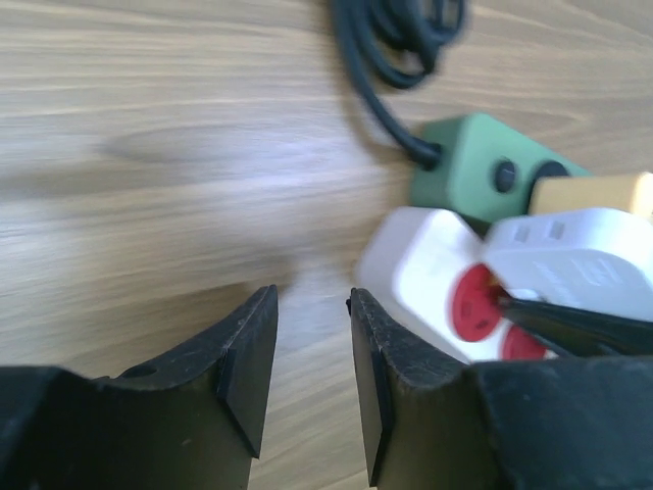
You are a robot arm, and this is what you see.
the surface at x=512, y=104 or the surface at x=139, y=237 nearer to camera
=> the surface at x=139, y=237
Please tell me the depth of the surface at x=165, y=449 as seen from the camera. I need it in m.
=> approximately 0.056m
Camera distance of the surface at x=368, y=53? I need it in m.
=> approximately 0.164m
Which is nearer in depth, the surface at x=140, y=74 or the surface at x=585, y=362?
=> the surface at x=585, y=362
